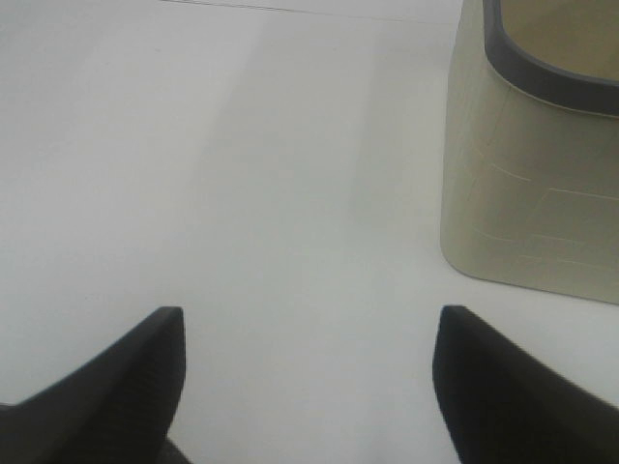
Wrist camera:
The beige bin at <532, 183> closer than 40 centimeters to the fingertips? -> Yes.
